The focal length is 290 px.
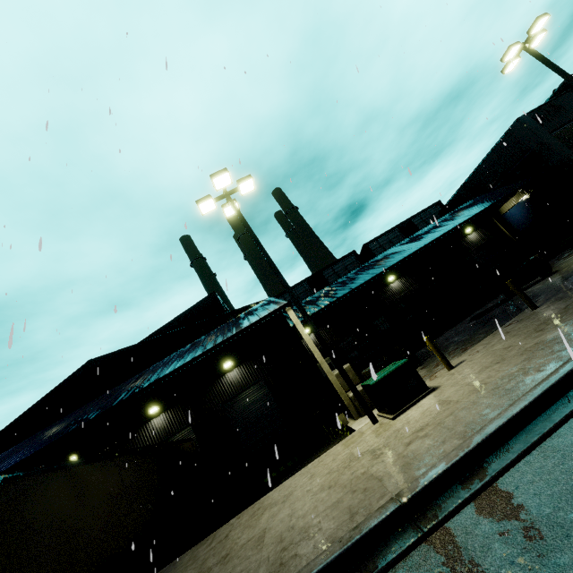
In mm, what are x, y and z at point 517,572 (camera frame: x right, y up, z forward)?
(2093, -2597, 2602)

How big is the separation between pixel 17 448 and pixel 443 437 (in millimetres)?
20336

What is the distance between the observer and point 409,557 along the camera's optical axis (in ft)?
11.5

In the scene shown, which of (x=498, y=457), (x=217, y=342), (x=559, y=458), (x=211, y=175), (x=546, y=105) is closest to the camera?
(x=559, y=458)

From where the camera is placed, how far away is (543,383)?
475 centimetres

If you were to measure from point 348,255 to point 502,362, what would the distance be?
24313 mm

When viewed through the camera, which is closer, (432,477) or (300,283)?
(432,477)

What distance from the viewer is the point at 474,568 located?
288 centimetres

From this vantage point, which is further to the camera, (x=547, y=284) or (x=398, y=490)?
(x=547, y=284)

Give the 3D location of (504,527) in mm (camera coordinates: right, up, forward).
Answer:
(2359, -2610, 3100)

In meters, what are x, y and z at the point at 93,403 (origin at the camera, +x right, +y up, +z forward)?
(-10.83, -6.56, 16.08)

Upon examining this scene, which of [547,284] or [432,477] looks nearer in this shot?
[432,477]

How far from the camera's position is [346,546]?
3932 millimetres

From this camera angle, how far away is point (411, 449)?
18.1 ft

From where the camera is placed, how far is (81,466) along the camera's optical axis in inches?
326

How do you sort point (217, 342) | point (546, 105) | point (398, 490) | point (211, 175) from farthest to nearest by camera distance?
point (546, 105)
point (217, 342)
point (211, 175)
point (398, 490)

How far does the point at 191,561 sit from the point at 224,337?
752 centimetres

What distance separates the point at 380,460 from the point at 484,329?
9.23 meters

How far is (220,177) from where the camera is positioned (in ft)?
34.2

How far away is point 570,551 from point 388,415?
5.88 m

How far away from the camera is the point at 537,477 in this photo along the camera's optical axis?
345cm

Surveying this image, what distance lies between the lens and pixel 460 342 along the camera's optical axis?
12867 millimetres

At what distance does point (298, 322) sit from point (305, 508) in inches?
301
